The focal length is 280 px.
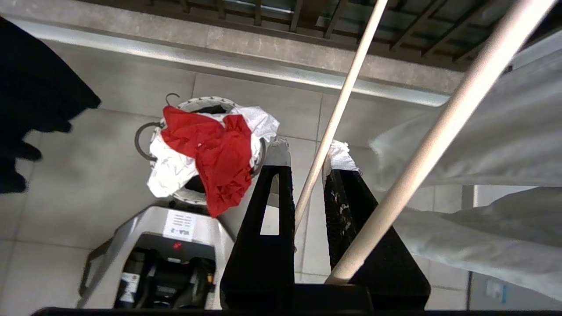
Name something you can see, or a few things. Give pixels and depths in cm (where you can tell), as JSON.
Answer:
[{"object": "basket", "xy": [193, 105], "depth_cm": 95.4}, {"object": "hanger", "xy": [338, 114]}, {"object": "garment", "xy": [210, 149], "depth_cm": 87.8}]

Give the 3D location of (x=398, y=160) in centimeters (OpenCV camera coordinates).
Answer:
(32.4, 0.4, 80.3)

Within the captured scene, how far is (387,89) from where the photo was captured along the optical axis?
4.089ft

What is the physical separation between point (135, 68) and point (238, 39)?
1.743 ft

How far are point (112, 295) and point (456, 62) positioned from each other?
1502 mm

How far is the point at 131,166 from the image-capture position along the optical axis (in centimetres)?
123.1

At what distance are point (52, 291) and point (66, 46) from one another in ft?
3.41

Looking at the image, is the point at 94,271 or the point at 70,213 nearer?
the point at 94,271

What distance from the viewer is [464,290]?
4.235ft

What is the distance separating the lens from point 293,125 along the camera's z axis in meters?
1.31

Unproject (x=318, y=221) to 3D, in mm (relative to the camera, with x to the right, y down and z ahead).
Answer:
(157, 277, 1273)

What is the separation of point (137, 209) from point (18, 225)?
48.8cm

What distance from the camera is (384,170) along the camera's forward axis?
0.87 m

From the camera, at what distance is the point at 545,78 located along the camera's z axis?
41.8 centimetres

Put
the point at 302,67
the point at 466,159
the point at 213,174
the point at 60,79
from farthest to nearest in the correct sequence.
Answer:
the point at 302,67 → the point at 213,174 → the point at 60,79 → the point at 466,159

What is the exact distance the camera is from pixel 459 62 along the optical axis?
1.08m

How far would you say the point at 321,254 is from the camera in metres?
1.26

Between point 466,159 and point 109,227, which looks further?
point 109,227
